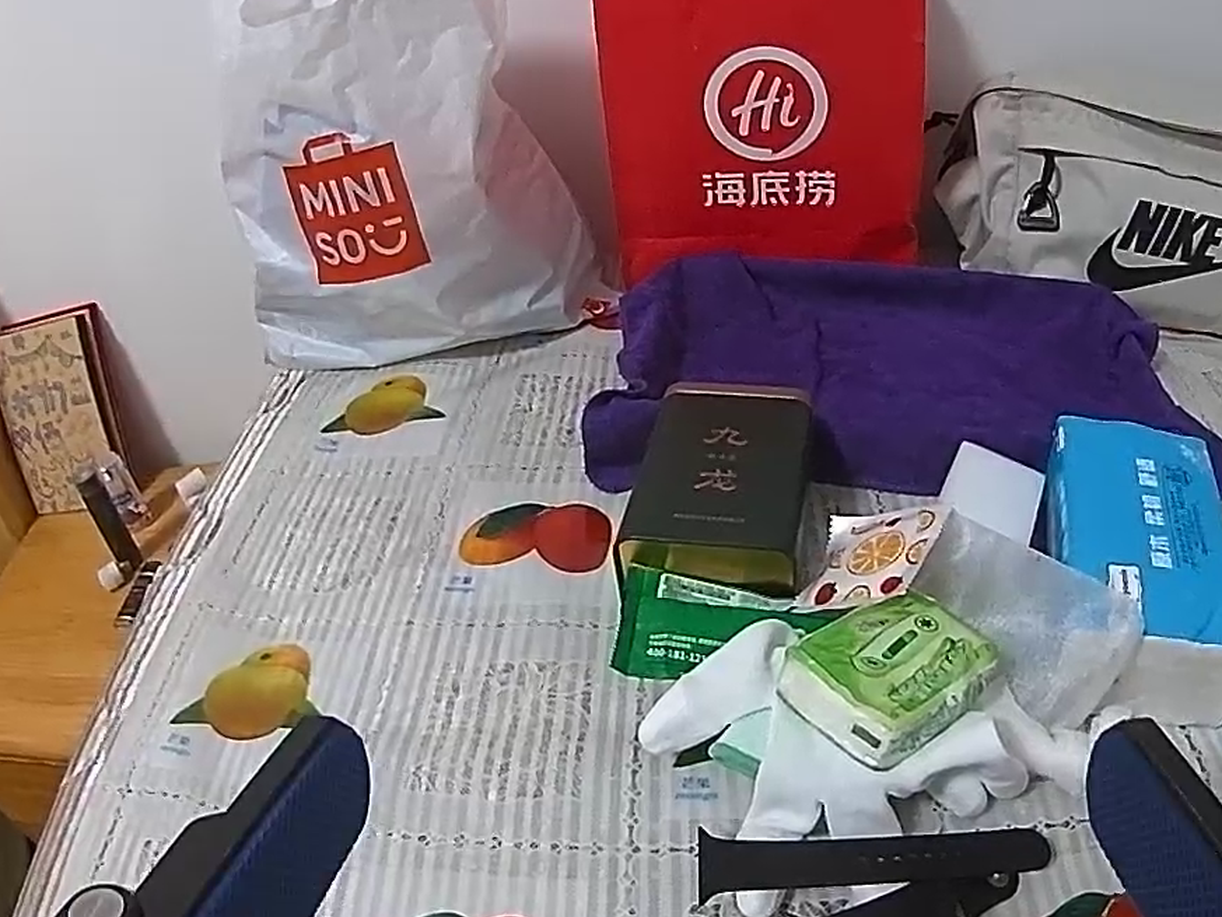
Question: If the photo is rotated 90 degrees clockwise, which ends up farther left: the pouch or the gloves?
Answer: the gloves

Question: Would the small tissue packet located at [892, 675] need a longer hook than the pouch to pull it in to the camera?
Answer: no

Question: Suppose the image is mirrored so that its left and right trade places. Is the plastic bag located at [366, 136] then on the right or left side?
Answer: right

Question: Right or left: which direction should I push the gloves to widen its gap from the photo's centre line?
Answer: right

Question: Gust hitting the plastic bag located at [366, 136] on its centre-facing side: would it move right or left in the photo?
Answer: left

